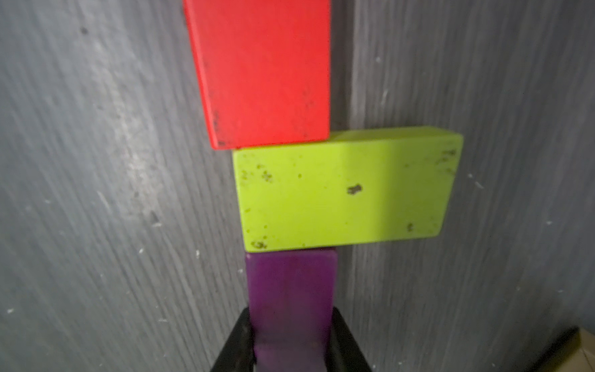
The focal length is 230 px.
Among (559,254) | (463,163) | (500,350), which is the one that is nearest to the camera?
(463,163)

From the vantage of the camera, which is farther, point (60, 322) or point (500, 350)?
point (500, 350)

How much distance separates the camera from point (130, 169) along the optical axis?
0.223 feet

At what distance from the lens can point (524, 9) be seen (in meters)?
0.064

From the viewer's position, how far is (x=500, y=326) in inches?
4.42

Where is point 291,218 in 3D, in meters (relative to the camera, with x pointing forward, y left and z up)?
(0.061, 0.002, -0.008)

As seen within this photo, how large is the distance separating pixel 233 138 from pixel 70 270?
3.15 inches

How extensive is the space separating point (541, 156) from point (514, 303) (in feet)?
0.225

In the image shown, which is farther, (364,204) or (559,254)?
(559,254)

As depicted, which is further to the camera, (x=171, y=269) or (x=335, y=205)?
(x=171, y=269)

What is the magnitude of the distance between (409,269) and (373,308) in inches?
0.90

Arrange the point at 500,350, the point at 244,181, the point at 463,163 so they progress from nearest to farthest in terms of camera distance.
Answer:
the point at 244,181 → the point at 463,163 → the point at 500,350

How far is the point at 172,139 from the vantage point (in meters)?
0.066

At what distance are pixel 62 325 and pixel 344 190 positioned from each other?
12.0 cm

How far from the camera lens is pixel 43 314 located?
84 mm

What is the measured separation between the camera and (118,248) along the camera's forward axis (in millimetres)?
77

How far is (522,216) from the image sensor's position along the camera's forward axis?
0.089 metres

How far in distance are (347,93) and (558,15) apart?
6.2cm

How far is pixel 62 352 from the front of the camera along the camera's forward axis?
91mm

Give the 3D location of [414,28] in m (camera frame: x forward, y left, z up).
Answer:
(0.063, -0.032, 0.040)

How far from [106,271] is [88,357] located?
0.047 meters

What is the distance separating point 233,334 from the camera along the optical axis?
7.5 cm

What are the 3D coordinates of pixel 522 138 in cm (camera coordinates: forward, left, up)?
(7.8, -7.6, 1.5)
